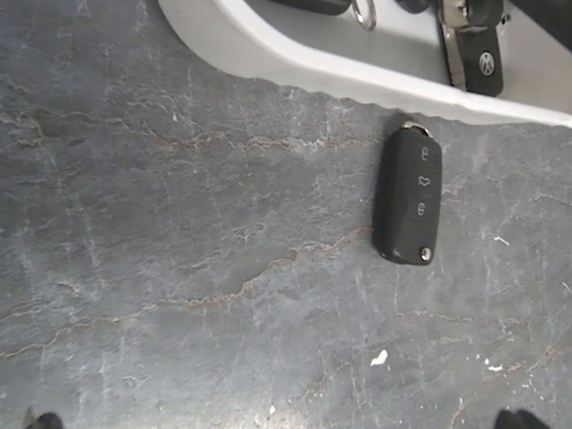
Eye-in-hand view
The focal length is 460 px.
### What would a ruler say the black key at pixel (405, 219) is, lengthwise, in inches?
I'd say 2.7 in.

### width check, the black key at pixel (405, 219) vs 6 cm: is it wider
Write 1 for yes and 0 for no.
0

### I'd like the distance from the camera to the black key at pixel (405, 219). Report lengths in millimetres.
225 mm or so.

